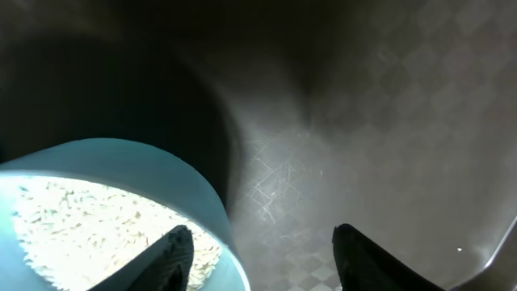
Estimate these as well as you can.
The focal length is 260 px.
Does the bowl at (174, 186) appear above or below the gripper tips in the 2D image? above
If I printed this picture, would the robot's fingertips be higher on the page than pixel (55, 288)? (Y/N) Y
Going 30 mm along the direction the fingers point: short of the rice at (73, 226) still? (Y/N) N
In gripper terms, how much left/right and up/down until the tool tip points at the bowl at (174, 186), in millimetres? 29 mm left; 18 mm up
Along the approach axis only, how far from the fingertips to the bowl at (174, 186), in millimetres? 6 mm
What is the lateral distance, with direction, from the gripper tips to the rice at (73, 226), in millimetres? 82 mm left
